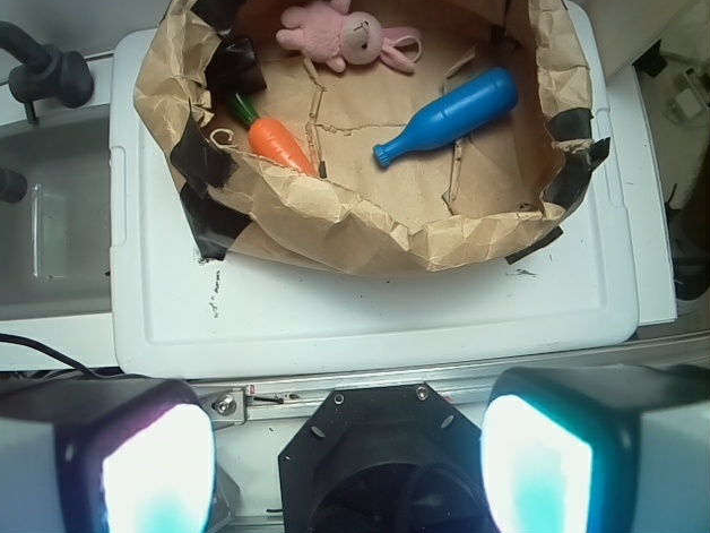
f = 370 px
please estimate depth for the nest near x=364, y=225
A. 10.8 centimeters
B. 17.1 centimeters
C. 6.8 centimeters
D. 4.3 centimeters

B

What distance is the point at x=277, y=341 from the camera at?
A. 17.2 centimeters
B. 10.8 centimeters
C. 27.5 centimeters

C

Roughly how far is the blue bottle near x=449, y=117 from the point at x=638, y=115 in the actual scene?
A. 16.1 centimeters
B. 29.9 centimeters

A

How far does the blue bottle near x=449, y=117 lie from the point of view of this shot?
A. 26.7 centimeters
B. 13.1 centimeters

A

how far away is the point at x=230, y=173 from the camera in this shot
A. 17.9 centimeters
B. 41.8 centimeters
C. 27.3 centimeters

A

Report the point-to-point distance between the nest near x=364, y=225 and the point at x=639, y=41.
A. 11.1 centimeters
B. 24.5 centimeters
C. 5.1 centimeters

B

